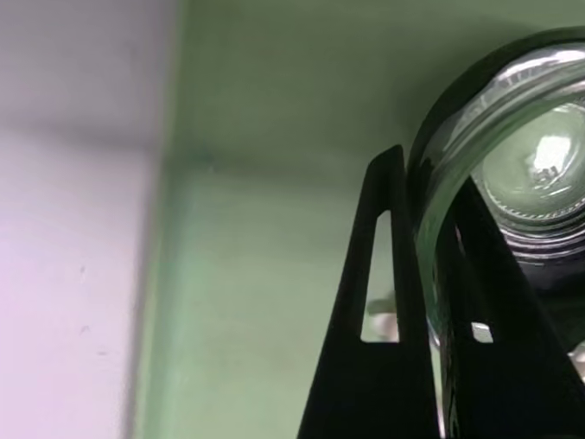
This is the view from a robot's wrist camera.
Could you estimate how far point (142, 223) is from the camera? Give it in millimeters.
157
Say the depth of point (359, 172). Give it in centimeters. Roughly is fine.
15
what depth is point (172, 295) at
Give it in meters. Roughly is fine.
0.16
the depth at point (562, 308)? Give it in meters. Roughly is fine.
0.14
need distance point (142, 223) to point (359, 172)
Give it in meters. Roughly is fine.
0.06
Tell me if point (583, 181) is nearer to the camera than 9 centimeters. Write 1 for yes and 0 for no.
0
